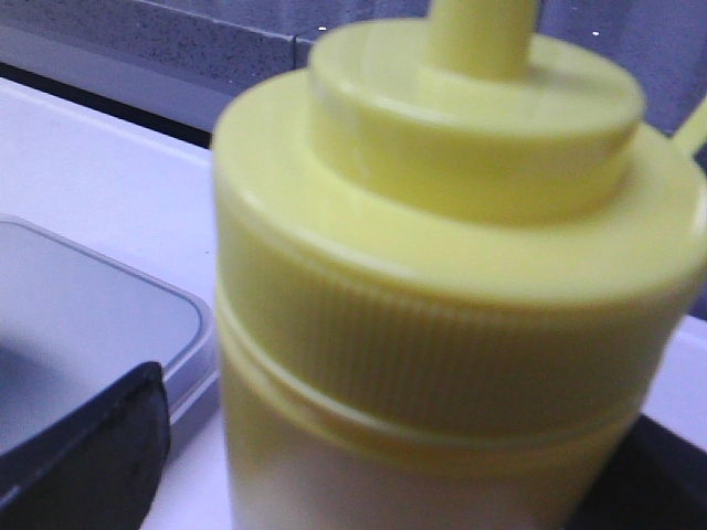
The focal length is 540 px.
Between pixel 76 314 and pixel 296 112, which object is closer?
pixel 296 112

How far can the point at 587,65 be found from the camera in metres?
0.071

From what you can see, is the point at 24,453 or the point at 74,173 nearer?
the point at 24,453

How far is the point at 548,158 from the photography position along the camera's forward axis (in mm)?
51

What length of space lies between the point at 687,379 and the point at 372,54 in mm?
268

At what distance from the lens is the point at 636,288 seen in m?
0.053

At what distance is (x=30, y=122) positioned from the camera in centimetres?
42.4

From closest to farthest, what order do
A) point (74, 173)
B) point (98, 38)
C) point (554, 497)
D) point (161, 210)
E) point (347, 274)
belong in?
point (347, 274), point (554, 497), point (161, 210), point (74, 173), point (98, 38)

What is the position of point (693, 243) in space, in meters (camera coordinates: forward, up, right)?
(0.061, 0.001, 0.038)

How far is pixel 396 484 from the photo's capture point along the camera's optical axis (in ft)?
0.195

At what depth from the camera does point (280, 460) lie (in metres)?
0.068

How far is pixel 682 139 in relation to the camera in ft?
0.466

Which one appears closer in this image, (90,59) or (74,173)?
(74,173)

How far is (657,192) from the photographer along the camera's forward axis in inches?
2.53

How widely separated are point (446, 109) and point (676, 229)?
0.030m

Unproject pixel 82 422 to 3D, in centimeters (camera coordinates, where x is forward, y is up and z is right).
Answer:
(8.7, -2.7, -4.2)

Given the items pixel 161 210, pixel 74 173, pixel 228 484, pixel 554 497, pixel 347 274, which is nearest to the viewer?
pixel 347 274

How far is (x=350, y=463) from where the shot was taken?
0.060 meters

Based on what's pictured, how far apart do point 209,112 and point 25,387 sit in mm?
257

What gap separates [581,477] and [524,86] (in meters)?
0.050

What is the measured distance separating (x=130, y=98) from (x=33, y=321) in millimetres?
268

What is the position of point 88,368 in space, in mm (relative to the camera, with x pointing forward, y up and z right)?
(194, -41, -92)

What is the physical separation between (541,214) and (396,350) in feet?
0.066
